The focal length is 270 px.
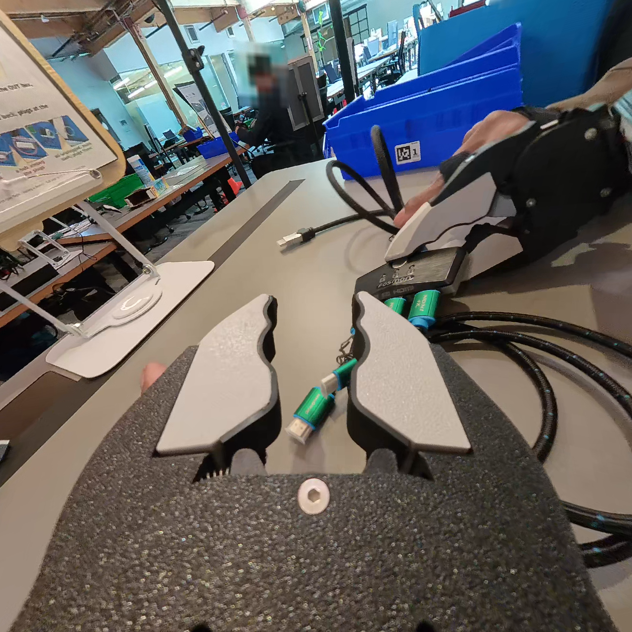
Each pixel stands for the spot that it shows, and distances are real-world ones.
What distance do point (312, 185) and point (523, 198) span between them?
0.465 meters

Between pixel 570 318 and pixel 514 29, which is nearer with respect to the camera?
pixel 570 318

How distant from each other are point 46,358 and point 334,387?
419 mm

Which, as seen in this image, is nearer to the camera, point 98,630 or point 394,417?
point 98,630

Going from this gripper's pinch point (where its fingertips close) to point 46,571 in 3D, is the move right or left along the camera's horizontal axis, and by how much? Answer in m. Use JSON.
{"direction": "left", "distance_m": 0.045}

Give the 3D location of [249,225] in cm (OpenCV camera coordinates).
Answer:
(-12.9, -17.6, 51.4)

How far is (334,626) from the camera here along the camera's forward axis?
0.036 m

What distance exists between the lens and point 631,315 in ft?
0.579

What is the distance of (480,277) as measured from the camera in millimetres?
241

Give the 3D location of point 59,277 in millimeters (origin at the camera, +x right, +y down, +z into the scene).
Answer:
(-1161, -172, 1200)

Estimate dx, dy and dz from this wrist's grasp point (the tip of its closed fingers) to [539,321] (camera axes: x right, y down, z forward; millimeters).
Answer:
(154, 14, 38)

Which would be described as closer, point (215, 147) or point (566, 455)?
point (566, 455)

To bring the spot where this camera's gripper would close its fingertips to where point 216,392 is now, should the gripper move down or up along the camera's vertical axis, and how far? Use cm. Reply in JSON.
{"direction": "down", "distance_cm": 3.2}

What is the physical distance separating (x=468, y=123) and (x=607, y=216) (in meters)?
0.237

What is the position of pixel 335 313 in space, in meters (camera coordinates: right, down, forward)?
(0.020, -0.003, 0.264)

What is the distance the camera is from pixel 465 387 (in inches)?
3.02

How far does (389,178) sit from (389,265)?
79 millimetres

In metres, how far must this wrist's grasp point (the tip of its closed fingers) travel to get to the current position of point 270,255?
0.274

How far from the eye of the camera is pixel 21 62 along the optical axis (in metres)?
0.324

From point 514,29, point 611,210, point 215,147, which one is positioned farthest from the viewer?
point 215,147

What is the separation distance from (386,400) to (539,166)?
0.199 m

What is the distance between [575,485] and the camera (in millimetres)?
127

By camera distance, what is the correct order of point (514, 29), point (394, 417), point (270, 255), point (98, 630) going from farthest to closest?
point (514, 29), point (270, 255), point (394, 417), point (98, 630)

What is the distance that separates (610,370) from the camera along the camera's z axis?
157mm

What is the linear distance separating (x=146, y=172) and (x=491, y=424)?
2578mm

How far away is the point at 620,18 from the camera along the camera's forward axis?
0.580 metres

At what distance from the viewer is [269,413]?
0.230ft
